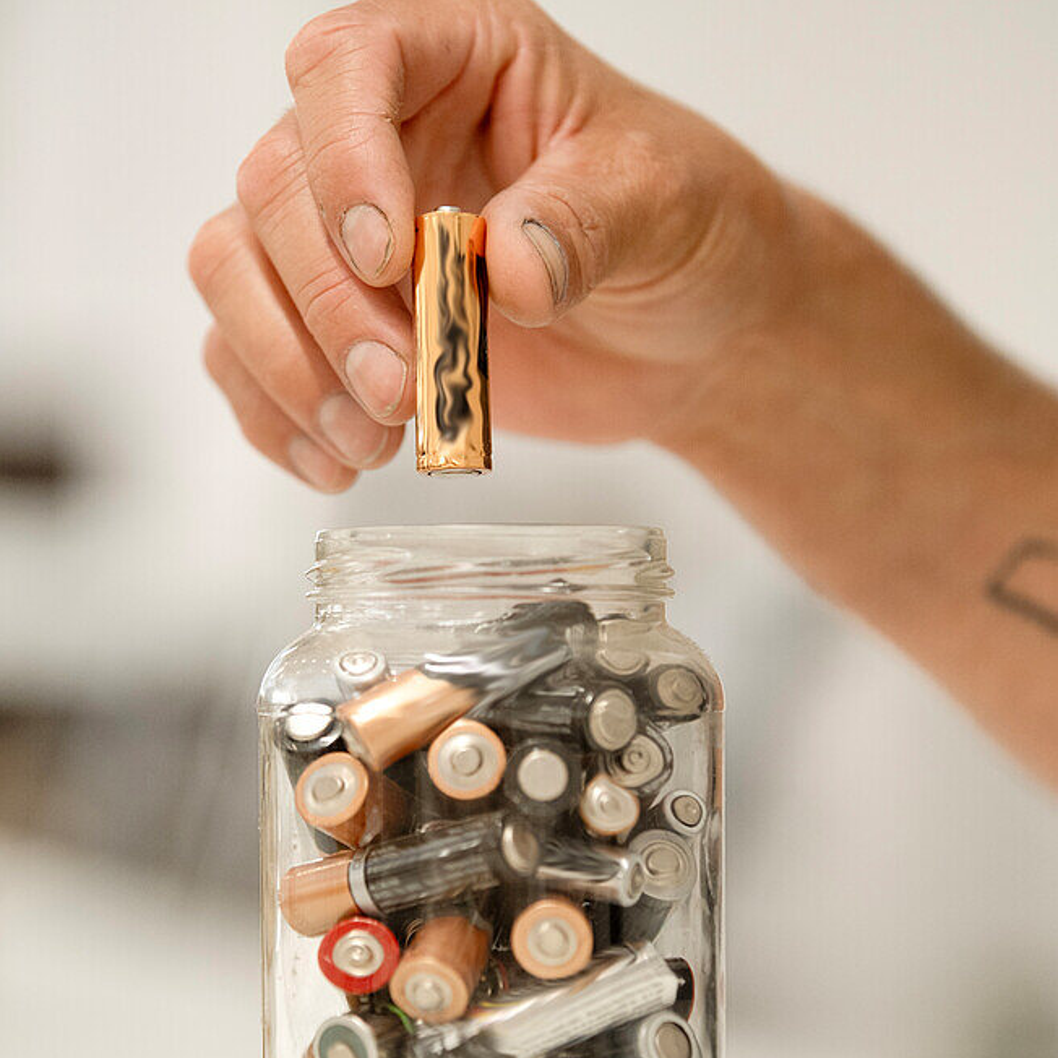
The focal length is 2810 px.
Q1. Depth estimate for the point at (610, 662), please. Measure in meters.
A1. 0.506 m

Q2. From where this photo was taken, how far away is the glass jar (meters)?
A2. 0.494 m

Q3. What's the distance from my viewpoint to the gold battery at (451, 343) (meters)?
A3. 0.525 m

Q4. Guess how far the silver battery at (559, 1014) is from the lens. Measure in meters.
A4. 0.488 m

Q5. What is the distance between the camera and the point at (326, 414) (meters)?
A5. 0.658 m

